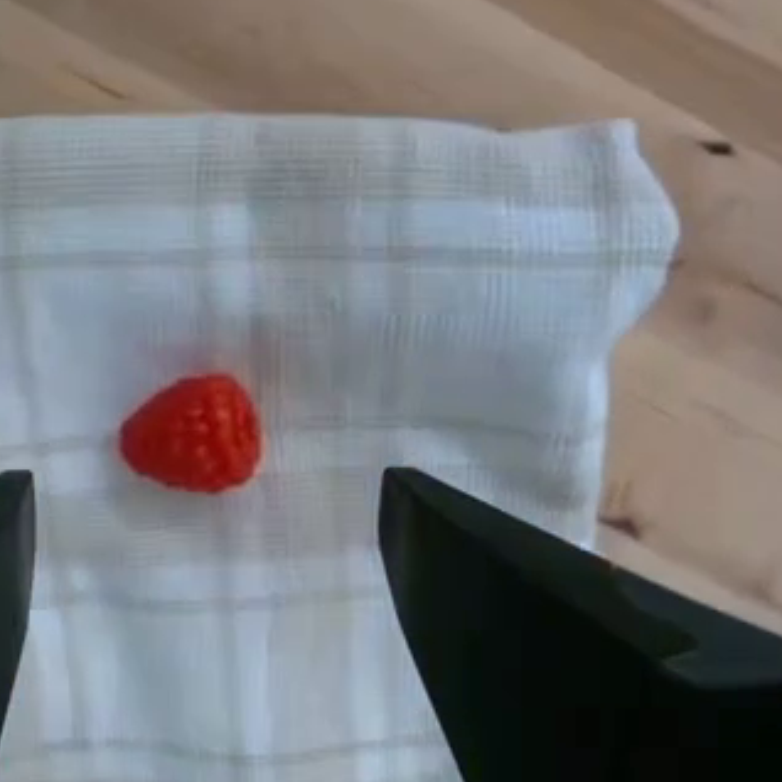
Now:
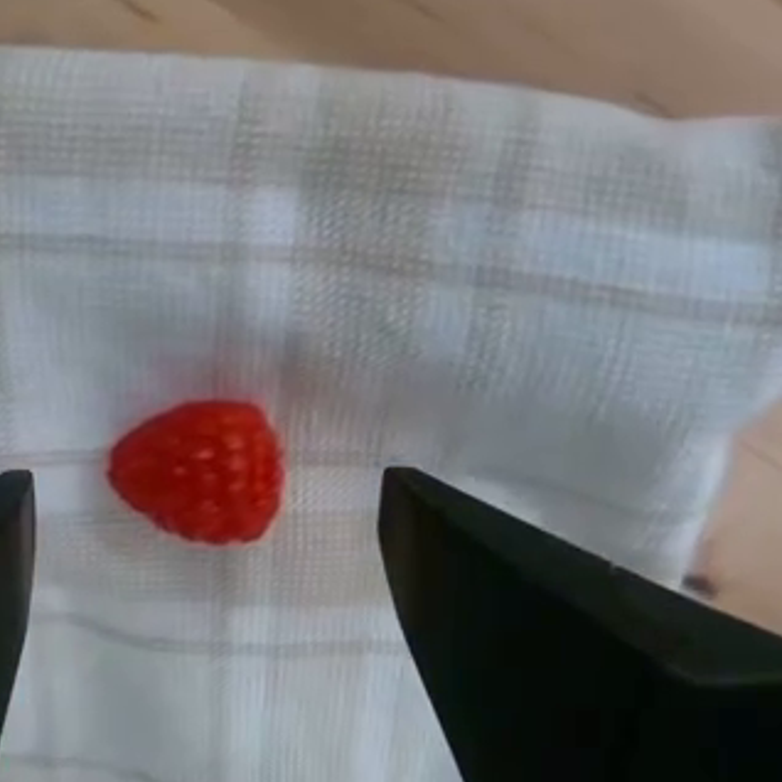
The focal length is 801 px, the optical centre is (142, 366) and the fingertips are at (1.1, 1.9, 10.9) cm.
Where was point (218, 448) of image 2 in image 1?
[207, 417]
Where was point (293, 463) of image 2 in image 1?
[269, 428]
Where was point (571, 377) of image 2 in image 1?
[469, 328]
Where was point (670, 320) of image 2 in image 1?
[533, 273]
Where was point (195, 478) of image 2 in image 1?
[190, 445]
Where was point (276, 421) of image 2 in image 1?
[251, 389]
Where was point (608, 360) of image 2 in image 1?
[494, 311]
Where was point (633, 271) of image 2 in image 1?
[499, 239]
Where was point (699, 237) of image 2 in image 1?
[542, 206]
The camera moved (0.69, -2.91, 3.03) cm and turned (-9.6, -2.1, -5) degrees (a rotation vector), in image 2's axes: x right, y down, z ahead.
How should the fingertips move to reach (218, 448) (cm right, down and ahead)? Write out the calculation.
Match in image 1: (207, 417)
Lens distortion: small
Without the rotation = (207, 417) rotated by (9.6, 2.1, 5) degrees = (238, 289)
Shift in y = 289 - 448 = -159 px
Pixels from centre = 289 - 366 = -77 px
Depth = (focal length * move down - pixels from centre * move ahead) / shift = (801 * (-2.91) - (-77) * 3.03) / (-159) = (-2330.91 - (-233.31)) / (-159) = -2097.6 / (-159) = 13.2 cm
Right of the camera = (x - centre x) * depth / focal length = (218 - 142) * 13.2 / 801 = 1.3 cm
Down from the camera = (y - centre y) * depth / focal length = (448 - 366) * 13.2 / 801 = 1.4 cm
Offset = (right, down, depth) - fingertips = (1.3, 1.4, 13.2) - (1.1, 1.9, 10.9) = (0.2, -0.5, 2.3) cm
Is that point where the fingertips would close? no
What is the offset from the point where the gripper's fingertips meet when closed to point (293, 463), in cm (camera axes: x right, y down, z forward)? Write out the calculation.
Match in image 1: (269, 428)
Lens distortion: small
Without the rotation = (269, 428) rotated by (9.6, 2.1, 5) degrees = (299, 306)
Shift in y = 306 - 463 = -157 px
Pixels from centre = 306 - 366 = -60 px
Depth = (focal length * move down - pixels from centre * move ahead) / shift = (801 * (-2.91) - (-60) * 3.03) / (-157) = (-2330.91 - (-181.8)) / (-157) = -2149.11 / (-157) = 13.7 cm
Right of the camera = (x - centre x) * depth / focal length = (293 - 142) * 13.7 / 801 = 2.6 cm
Down from the camera = (y - centre y) * depth / focal length = (463 - 366) * 13.7 / 801 = 1.7 cm
Offset = (right, down, depth) - fingertips = (2.6, 1.7, 13.7) - (1.1, 1.9, 10.9) = (1.5, -0.2, 2.8) cm
Is that point where the fingertips would close? no
